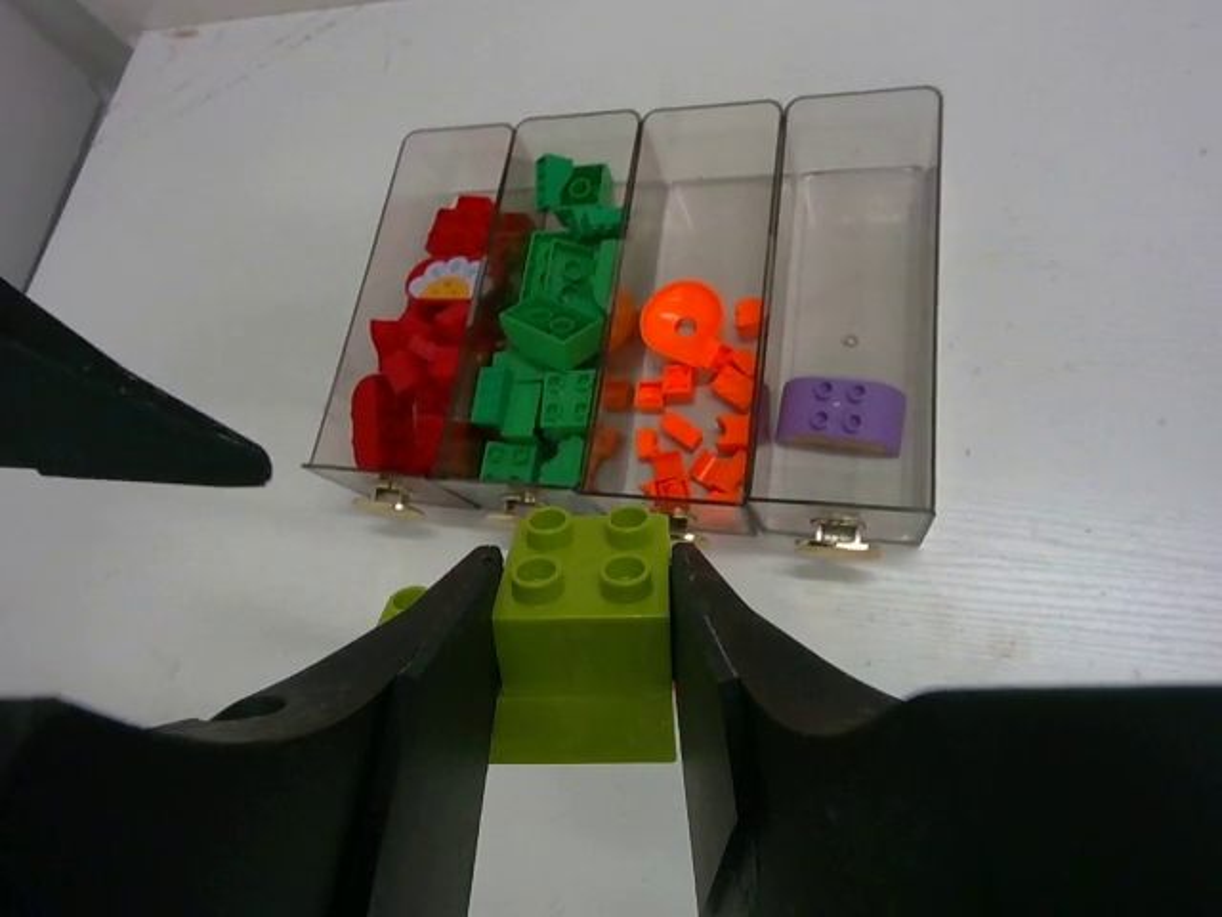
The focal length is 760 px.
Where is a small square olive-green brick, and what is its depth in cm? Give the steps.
Pixel: (583, 597)
Endpoints: (581, 518), (581, 694)
Size in the image = 694 − 518 = 176 px
True size ≈ 3.4 cm
Depth = focal length × true size / size in the image = 760 × 3.4 / 176 = 14.7 cm
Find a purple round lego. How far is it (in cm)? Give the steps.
Pixel: (854, 415)
Endpoints: (781, 407), (904, 421)
Size in the image = √((904 − 781)² + (421 − 407)²) = 124 px
True size ≈ 6.1 cm
Depth = focal length × true size / size in the image = 760 × 6.1 / 124 = 37.4 cm
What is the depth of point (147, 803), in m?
0.040
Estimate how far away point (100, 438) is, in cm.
18.5
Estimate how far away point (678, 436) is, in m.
0.413
